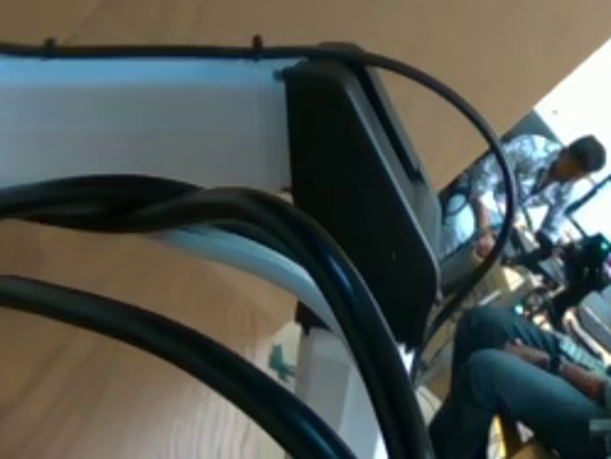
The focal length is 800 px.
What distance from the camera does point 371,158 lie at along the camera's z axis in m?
0.331

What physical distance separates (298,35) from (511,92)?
0.821ft

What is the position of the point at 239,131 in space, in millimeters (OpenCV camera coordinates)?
(-26, -41, 347)

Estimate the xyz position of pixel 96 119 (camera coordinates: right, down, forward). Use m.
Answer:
(-0.087, -0.046, 0.363)

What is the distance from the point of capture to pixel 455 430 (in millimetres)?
2018

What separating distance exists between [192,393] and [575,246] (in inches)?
76.38

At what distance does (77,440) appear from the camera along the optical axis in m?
0.666

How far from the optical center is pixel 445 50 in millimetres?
892

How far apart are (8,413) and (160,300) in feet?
0.890

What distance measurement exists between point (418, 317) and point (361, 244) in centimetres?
4.3

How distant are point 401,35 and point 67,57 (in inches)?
21.79

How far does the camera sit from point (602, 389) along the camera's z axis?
177.3 cm

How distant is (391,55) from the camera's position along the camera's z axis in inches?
35.28

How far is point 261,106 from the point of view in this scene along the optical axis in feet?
1.110

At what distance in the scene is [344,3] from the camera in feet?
2.864

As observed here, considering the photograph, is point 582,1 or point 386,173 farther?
point 582,1

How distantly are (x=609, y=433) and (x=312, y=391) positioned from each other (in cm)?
153.6

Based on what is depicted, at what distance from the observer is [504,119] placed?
928mm

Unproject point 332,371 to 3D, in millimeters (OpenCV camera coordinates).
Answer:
(14, 68, 381)
